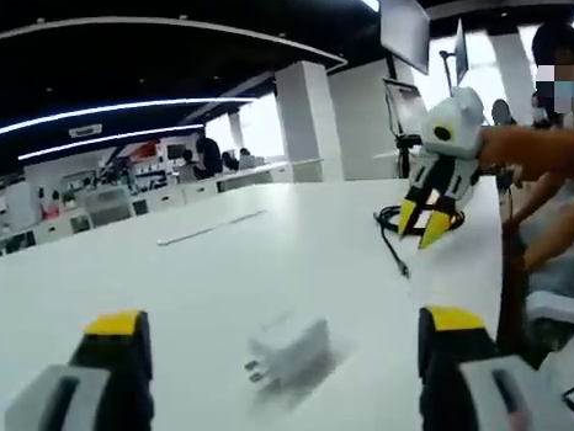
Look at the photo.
Looking from the camera, how much further away is pixel (330,195) than the white charger adapter at pixel (291,356)?
1) 134.4 centimetres
2) 92.8 centimetres
3) 64.1 centimetres
4) 194.6 centimetres
3
Looking from the camera, how much further away is the white worktop at pixel (189,281) than pixel (81,322)?
1) 10.7 centimetres
2) 5.5 centimetres
1
Looking from the camera, how much further away is pixel (115,154) than pixel (176,200)?
1) 120.6 centimetres
2) 187.6 centimetres
3) 454.1 centimetres
4) 291.9 centimetres
4
Looking from the camera, how much further away is pixel (219,110) than pixel (148,372)?
1) 585.3 centimetres
2) 271.7 centimetres
1
What's the distance from my viewpoint to pixel (181,169)?
1) 370.9 centimetres
2) 1265.7 centimetres
3) 2338.2 centimetres
4) 685.1 centimetres
1
